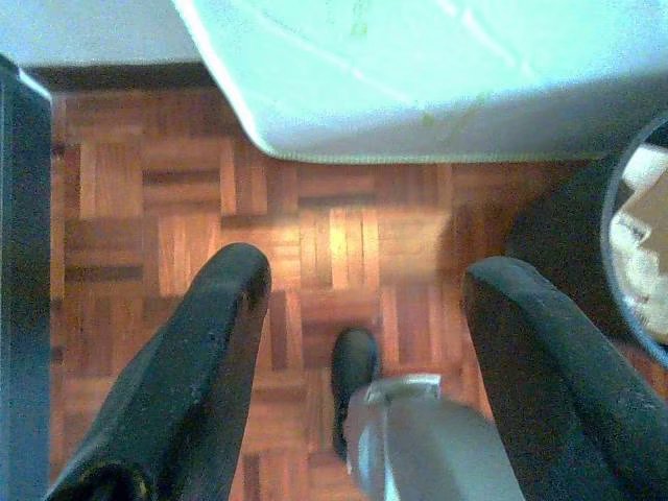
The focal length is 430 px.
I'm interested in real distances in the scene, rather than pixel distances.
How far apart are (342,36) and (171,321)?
1.004ft

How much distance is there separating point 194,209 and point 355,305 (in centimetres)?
30.0

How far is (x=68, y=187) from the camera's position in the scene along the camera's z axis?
684 mm

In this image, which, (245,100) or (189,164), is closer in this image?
(245,100)

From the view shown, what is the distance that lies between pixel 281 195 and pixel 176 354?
0.63 meters

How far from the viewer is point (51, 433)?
2.151ft

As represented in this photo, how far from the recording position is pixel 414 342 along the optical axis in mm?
676

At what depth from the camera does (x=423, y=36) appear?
32.4 centimetres

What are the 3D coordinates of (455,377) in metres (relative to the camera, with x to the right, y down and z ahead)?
(0.195, 0.206, 0.675)

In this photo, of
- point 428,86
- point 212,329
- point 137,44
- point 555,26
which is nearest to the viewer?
point 212,329

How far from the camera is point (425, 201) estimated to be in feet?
2.25

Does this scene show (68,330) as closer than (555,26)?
No

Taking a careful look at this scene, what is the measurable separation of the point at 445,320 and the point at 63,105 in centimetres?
71.2

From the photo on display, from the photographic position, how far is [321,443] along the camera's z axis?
2.165 ft

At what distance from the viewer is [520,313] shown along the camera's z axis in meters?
0.08

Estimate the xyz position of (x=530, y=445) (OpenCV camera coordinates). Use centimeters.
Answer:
(3.4, 3.4, 7.3)

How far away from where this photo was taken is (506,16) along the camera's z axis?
306mm

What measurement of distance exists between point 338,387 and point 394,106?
0.40 metres

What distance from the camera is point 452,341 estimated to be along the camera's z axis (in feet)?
2.22

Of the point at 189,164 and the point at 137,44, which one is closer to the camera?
the point at 137,44

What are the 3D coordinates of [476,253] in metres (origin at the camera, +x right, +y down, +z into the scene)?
(0.231, 0.007, 0.685)

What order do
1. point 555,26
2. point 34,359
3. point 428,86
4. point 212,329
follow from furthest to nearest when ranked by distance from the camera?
1. point 34,359
2. point 428,86
3. point 555,26
4. point 212,329

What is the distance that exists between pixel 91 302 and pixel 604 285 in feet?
2.30
